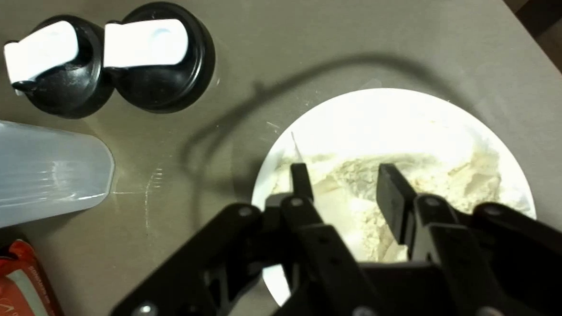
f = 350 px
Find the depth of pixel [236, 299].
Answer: 11.5 cm
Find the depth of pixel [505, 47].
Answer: 25.9 cm
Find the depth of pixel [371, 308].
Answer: 7.1 cm
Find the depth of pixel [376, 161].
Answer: 21.5 cm
